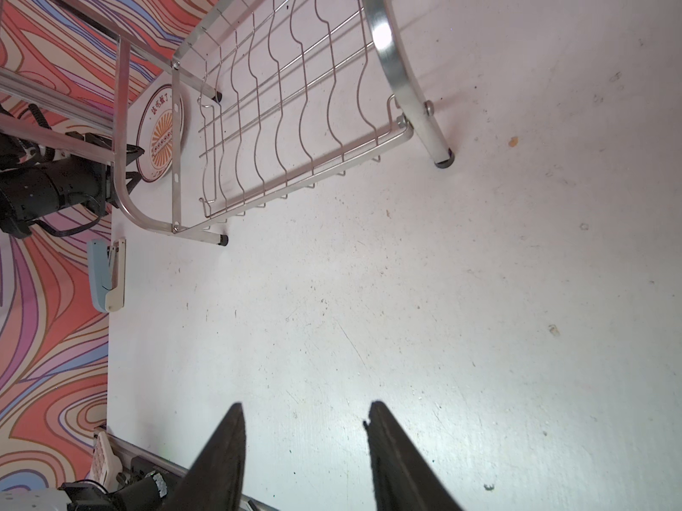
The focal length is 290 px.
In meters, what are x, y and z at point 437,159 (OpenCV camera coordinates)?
(0.079, -0.076, 0.256)

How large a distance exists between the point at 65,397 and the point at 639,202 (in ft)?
3.040

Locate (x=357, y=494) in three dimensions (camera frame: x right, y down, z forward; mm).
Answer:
(14, 219, 285)

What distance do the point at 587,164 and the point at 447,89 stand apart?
0.121m

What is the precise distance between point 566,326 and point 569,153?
0.116 metres

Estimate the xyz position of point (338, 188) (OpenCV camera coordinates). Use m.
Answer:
(-0.006, -0.071, 0.324)

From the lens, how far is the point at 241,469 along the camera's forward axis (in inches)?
3.27

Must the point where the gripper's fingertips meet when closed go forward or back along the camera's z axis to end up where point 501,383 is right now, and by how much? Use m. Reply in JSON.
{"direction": "forward", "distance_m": 0.145}

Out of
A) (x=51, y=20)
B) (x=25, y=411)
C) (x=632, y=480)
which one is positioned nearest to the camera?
(x=632, y=480)

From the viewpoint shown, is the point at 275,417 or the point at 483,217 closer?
the point at 483,217

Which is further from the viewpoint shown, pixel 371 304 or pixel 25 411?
pixel 25 411

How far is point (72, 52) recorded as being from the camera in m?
0.526

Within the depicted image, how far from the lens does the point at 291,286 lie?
345 millimetres

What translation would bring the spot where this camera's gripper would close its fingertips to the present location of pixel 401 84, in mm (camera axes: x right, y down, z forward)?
(48, -143, 77)

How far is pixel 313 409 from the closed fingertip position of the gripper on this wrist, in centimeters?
24.9

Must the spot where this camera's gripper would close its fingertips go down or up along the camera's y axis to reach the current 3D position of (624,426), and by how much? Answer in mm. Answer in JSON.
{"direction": "down", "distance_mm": 50}

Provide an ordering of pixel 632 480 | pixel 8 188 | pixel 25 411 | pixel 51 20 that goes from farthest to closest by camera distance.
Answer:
1. pixel 25 411
2. pixel 51 20
3. pixel 8 188
4. pixel 632 480

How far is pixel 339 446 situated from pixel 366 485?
0.124ft

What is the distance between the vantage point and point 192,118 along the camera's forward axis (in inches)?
19.14

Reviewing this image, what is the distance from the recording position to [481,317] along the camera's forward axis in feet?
0.816

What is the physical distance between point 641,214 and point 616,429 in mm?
129

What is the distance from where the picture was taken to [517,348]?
0.774ft

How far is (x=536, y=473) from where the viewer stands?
0.225 m

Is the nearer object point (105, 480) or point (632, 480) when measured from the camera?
point (632, 480)

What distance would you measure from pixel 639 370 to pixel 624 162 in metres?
0.125

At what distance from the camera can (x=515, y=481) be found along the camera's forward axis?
0.755 feet

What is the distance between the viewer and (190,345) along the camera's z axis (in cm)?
43.4
